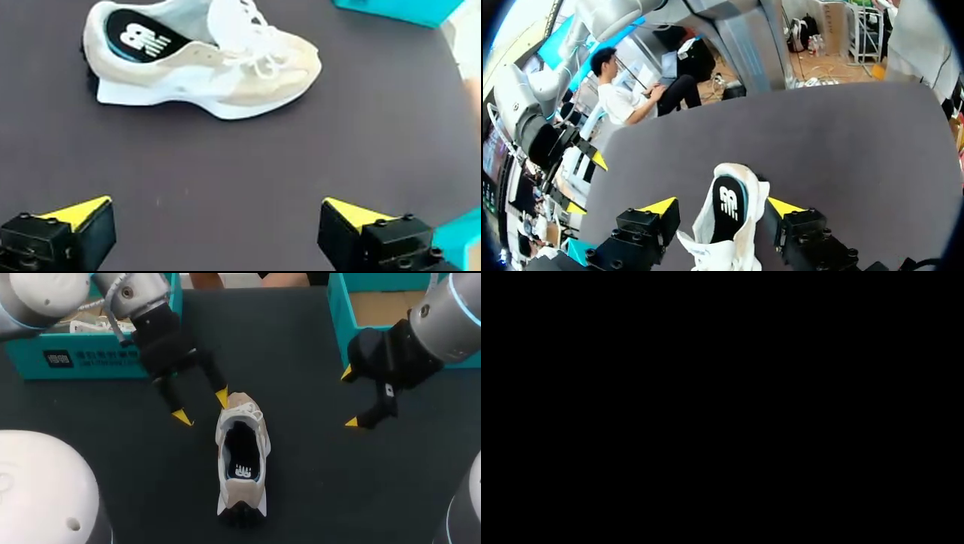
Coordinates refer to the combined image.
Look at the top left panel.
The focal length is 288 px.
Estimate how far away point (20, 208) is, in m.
0.267
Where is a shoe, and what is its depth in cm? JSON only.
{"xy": [212, 72], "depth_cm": 28.8}
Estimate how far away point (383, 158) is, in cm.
36.7
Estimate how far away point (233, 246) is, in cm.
29.4
